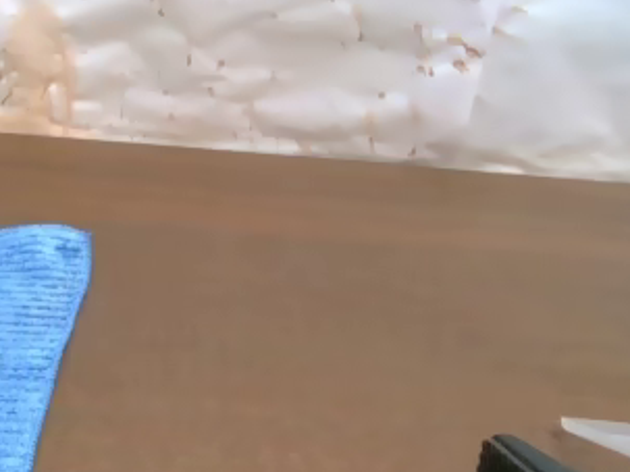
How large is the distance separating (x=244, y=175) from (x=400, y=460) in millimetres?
301

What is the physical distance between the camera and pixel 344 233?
1.698ft

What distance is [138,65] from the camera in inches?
22.40

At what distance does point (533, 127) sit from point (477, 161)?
5.6 cm

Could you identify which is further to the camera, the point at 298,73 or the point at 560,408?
the point at 298,73

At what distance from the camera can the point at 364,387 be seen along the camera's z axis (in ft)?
1.229

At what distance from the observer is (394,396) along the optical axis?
37.3 centimetres

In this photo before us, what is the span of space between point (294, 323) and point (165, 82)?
279 millimetres

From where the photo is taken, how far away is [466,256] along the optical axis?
519 mm

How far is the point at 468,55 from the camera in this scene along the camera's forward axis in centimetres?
61.7

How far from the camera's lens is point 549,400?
0.397 m

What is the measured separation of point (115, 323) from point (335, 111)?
0.321 meters

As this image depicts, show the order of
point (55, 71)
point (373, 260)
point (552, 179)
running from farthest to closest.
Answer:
point (552, 179), point (55, 71), point (373, 260)

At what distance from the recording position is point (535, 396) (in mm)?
398

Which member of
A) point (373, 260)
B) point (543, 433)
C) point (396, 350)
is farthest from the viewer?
point (373, 260)

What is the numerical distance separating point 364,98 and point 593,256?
8.75 inches

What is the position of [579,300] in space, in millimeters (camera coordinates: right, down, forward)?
(173, 43, 495)

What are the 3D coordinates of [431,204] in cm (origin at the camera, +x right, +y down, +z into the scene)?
(9.2, -2.6, 58.7)

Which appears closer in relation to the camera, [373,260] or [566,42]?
[373,260]

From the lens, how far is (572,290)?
19.86 inches

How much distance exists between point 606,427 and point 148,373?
0.237m

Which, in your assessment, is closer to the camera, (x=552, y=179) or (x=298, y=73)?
(x=298, y=73)

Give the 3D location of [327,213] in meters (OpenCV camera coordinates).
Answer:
(0.007, -0.018, 0.540)
